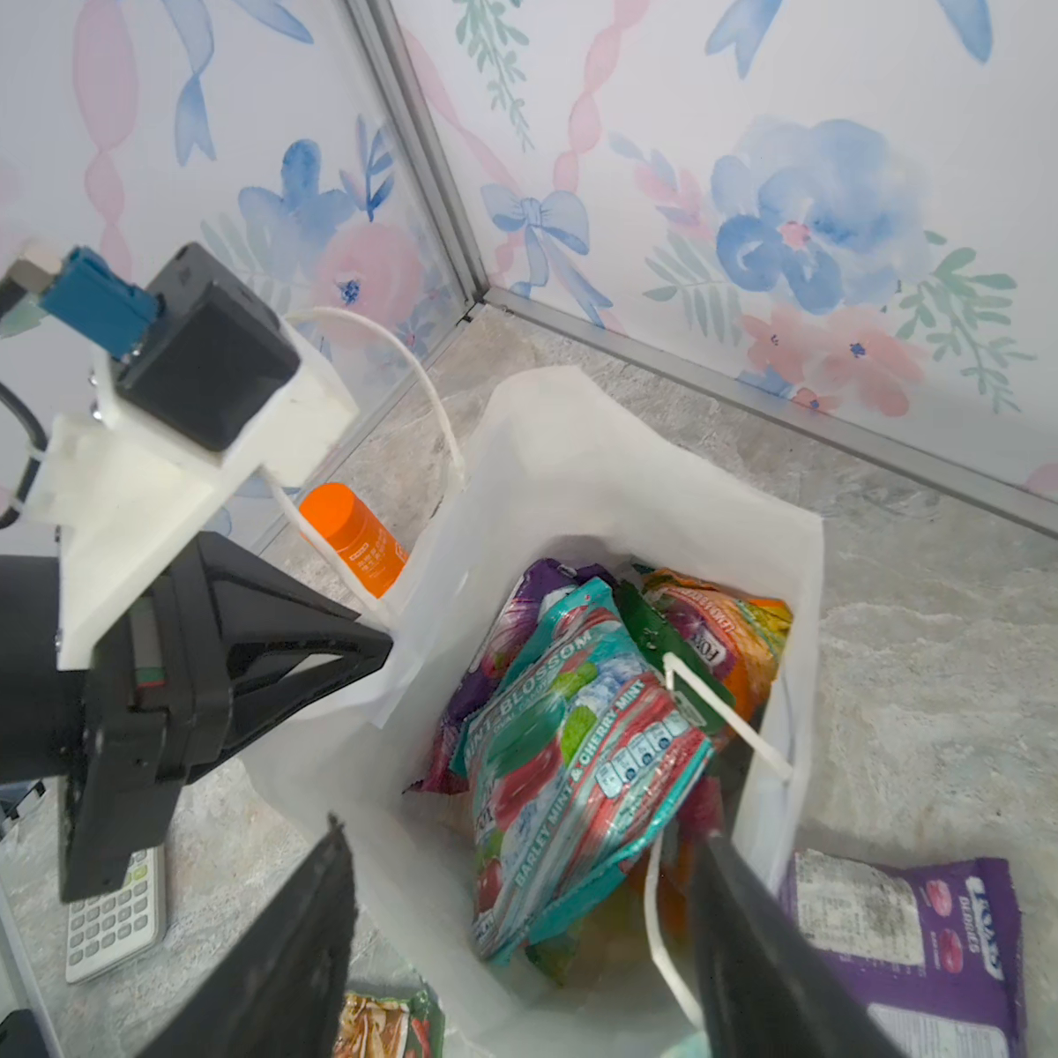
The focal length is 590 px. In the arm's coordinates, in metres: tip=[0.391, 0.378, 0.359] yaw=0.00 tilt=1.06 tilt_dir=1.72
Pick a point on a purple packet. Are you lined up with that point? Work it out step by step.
Purple packet: pixel (546, 578)
Going straight down, the gripper lands at: (654, 923)
Gap right in the picture ~ -0.032 m
Gap up in the picture ~ 0.153 m
Picture right, in the arm's axes = (cos(yaw), sin(yaw)) = (cos(0.00), sin(0.00)) = (1.000, 0.000)
Picture up, in the arm's axes = (-sin(yaw), cos(yaw)) = (0.000, 1.000)
Move = gap right * picture right + gap up * picture up = -0.032 * (1.000, 0.000) + 0.153 * (0.000, 1.000) = (-0.032, 0.153) m
New position = tip + move = (0.391, 0.378) + (-0.032, 0.153) = (0.359, 0.531) m
Distance to move = sqrt((-0.032)**2 + 0.153**2) = 0.156 m
Lined up (within 0.02 m)? 0.156 >= 0.02, so no
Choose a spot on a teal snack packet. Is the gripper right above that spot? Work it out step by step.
Teal snack packet: pixel (587, 755)
Going straight down, the gripper lands at: (654, 923)
Gap right in the picture ~ -0.009 m
Gap up in the picture ~ 0.052 m
Picture right, in the arm's axes = (cos(yaw), sin(yaw)) = (cos(0.00), sin(0.00)) = (1.000, 0.000)
Picture up, in the arm's axes = (-sin(yaw), cos(yaw)) = (0.000, 1.000)
Move = gap right * picture right + gap up * picture up = -0.009 * (1.000, 0.000) + 0.052 * (0.000, 1.000) = (-0.009, 0.052) m
New position = tip + move = (0.391, 0.378) + (-0.009, 0.052) = (0.382, 0.430) m
Distance to move = sqrt((-0.009)**2 + 0.052**2) = 0.053 m
Lined up (within 0.02 m)? 0.053 >= 0.02, so no
